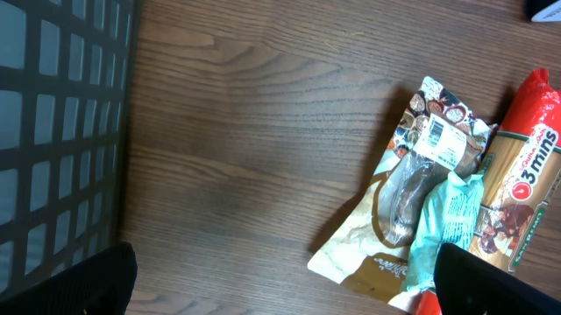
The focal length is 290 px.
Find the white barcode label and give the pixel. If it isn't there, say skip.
(443, 139)
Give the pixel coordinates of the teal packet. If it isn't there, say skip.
(449, 214)
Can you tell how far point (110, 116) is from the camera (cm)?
The camera is 24.9cm from point (110, 116).
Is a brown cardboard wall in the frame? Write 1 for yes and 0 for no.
0
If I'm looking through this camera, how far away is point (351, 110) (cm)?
Somewhere near 30.0cm.
